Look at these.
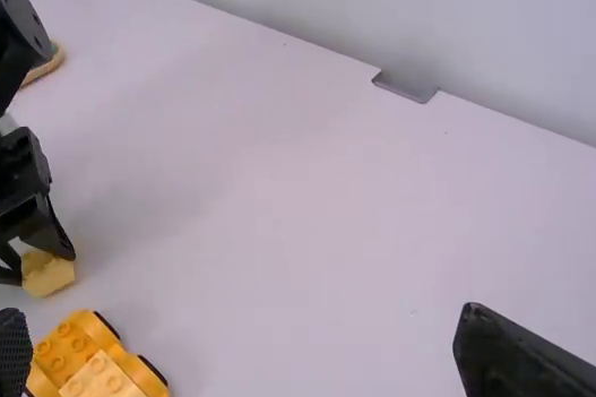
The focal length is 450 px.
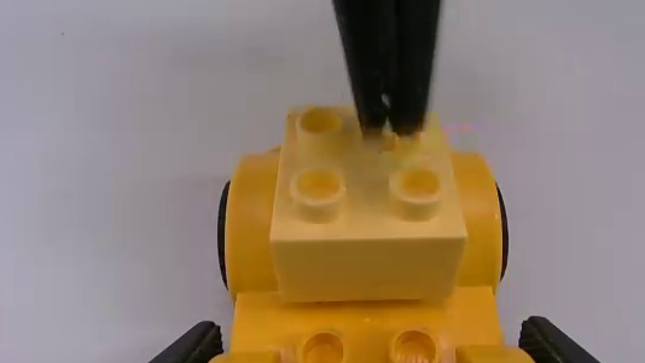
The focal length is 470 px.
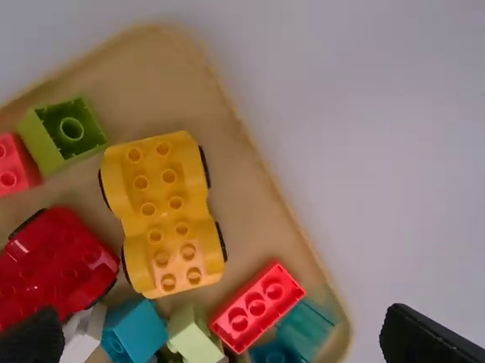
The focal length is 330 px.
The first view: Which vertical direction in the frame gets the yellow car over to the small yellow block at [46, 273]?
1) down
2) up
2)
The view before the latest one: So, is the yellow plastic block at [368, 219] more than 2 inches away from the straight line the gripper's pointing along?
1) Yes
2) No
2)
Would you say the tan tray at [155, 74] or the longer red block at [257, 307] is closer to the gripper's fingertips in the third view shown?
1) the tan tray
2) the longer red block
2)
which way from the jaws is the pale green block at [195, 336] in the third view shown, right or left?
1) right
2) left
2)
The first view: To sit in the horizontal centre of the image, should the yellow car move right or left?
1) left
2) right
2)
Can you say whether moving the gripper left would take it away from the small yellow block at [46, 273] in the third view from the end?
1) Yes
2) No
2)
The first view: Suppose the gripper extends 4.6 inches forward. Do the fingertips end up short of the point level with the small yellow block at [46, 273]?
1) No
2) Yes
2)
